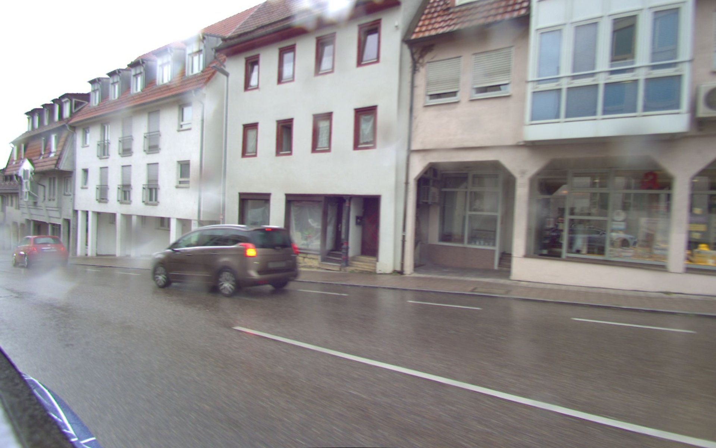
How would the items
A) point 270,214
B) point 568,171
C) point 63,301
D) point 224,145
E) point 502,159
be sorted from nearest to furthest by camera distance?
point 63,301 → point 502,159 → point 568,171 → point 270,214 → point 224,145

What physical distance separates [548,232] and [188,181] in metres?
16.2

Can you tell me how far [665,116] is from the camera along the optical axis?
767 centimetres

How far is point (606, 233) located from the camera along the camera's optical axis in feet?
42.8

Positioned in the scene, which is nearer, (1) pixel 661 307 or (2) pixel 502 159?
(1) pixel 661 307

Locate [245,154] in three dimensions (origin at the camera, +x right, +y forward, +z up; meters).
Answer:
(-4.55, 15.82, 2.83)

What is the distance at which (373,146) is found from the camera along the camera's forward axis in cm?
1235

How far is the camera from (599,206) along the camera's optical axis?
10.7 meters

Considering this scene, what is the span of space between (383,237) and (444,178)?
11.1 feet

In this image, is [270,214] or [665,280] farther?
[270,214]

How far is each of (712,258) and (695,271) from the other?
105 inches

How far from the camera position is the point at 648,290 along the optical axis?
8.37 metres

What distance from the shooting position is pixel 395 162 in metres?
11.8

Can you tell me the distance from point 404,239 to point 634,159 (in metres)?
6.18

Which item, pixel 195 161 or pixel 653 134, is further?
pixel 195 161

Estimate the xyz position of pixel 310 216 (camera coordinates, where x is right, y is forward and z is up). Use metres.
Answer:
(-1.56, 13.98, 0.23)

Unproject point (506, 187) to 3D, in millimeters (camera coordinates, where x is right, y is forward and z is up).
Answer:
(5223, 12624, 1163)

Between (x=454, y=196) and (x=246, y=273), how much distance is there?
8376 millimetres

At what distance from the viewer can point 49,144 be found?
1160 inches

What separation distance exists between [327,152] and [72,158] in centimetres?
2370

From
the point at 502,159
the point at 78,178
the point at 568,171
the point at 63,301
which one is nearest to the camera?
the point at 63,301

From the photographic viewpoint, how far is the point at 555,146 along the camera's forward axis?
30.8ft

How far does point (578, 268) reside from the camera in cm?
914
